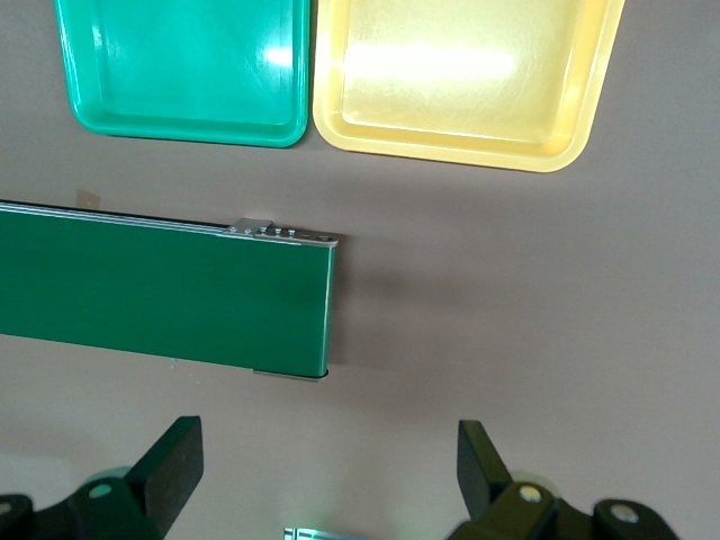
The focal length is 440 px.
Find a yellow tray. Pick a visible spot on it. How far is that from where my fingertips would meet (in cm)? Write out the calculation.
Where the fingertips would meet: at (334, 430), depth ≈ 16.4 cm
Yellow tray: at (467, 79), depth ≈ 42.4 cm
Forward = object depth − fingertip depth = 42.4 − 16.4 = 26.0 cm
Right of the fingertips ≈ 11.3 cm
Down from the fingertips ≈ -24.9 cm
Straight-line distance = √(forward² + right² + down²) = √(26.0² + 11.3² + (-24.9)²) = 37.7 cm
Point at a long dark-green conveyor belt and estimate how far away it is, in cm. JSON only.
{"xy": [158, 293], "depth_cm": 46.0}
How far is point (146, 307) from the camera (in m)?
0.467
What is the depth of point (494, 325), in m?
0.510
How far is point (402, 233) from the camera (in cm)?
48.4
